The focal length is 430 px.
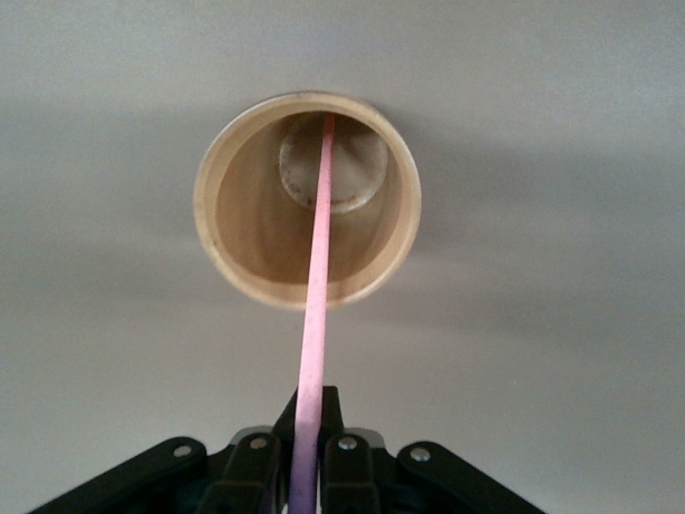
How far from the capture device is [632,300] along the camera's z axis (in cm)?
29.8

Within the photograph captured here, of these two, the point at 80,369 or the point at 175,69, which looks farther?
the point at 80,369

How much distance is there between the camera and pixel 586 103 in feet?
0.832

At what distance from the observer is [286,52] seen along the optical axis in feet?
0.827

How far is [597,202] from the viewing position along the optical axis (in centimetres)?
27.5

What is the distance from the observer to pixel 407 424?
346 mm

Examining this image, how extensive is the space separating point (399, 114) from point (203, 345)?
8.61 inches

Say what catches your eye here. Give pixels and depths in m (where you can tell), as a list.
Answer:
- tan wooden cup (308, 199)
- pink chopstick (317, 319): 0.158 m

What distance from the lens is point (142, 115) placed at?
269 millimetres

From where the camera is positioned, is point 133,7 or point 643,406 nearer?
point 133,7

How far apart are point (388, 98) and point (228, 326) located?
0.642 feet

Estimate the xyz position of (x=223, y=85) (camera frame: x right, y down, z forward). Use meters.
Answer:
(-0.072, -0.104, 0.260)

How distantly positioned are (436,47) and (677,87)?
143 mm

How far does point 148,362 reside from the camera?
0.337 metres

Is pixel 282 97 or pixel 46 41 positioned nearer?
pixel 282 97

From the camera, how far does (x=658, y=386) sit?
32.2 centimetres

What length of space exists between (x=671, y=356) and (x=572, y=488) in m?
0.142

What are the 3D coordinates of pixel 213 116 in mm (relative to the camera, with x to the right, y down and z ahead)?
(-80, -87, 267)
